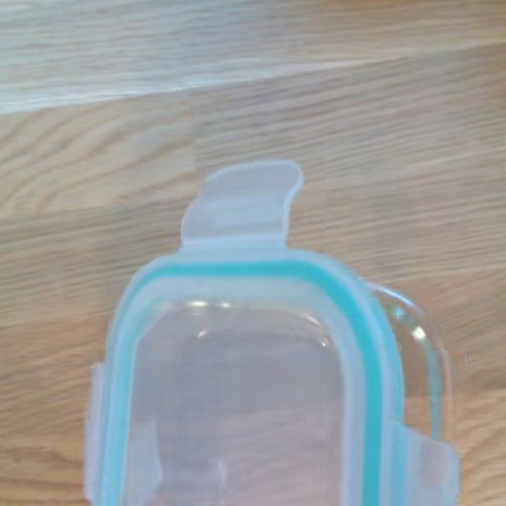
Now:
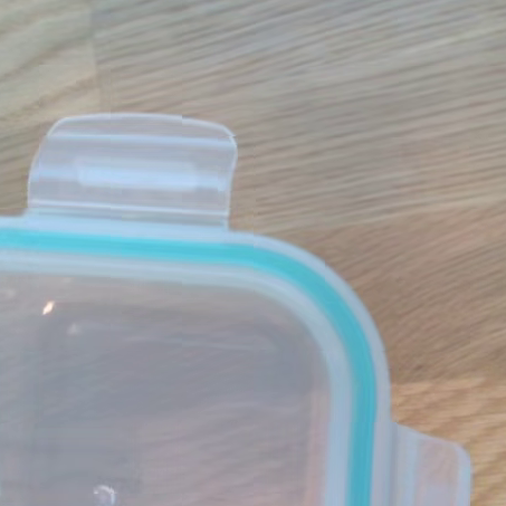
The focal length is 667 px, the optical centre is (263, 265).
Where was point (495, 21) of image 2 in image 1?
[479, 148]
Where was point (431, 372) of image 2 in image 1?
[429, 389]
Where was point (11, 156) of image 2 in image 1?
[130, 224]
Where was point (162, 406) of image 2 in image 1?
[239, 408]
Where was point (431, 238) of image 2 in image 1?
[431, 296]
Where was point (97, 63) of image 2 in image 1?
[196, 160]
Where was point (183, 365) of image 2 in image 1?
[254, 379]
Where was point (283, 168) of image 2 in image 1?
[328, 241]
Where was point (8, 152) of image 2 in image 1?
[128, 221]
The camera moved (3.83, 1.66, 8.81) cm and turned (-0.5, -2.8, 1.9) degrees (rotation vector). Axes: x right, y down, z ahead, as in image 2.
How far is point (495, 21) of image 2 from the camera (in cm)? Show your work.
Match in image 1: (479, 148)
Lens distortion: small
Corrected for the turn = (479, 148) rotated by (0.5, 2.8, -1.9) degrees = (512, 132)
Parallax in y = 132 − 21 = 111 px
Pixels from centre = 132 − 265 = -133 px
Depth = (focal length × move down − pixels from centre × move ahead) / parallax = (667 × 1.66 − (-133) × 8.81) / 111 = (1107.22 − (-1171.73)) / 111 = 2278.95 / 111 = 20.5 cm
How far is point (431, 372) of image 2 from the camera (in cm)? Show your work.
Match in image 1: (429, 389)
Lens distortion: small
Corrected for the turn = (429, 389) rotated by (0.5, 2.8, -1.9) degrees = (468, 378)
Parallax in x = 468 − 431 = 37 px
Pixels from centre = 468 − 263 = 205 px
Depth = (focal length × move right − pixels from centre × move ahead) / parallax = (667 × 3.83 − 205 × 8.81) / 37 = (2554.61 − 1806.05) / 37 = 748.56 / 37 = 20.2 cm
